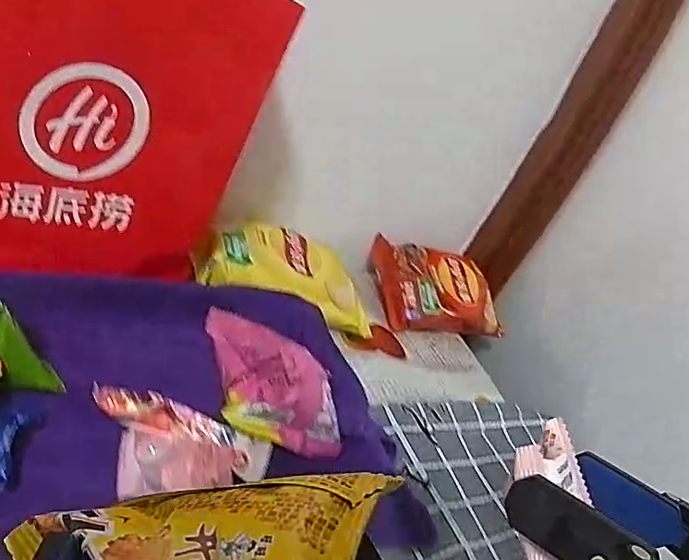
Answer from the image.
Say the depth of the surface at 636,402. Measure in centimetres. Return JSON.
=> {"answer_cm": 62.9}
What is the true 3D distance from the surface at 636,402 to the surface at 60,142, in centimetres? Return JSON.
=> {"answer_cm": 66.0}
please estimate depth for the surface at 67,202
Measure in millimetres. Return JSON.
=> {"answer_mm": 359}
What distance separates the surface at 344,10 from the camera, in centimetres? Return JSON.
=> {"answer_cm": 49.3}
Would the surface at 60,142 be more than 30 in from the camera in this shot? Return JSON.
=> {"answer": false}
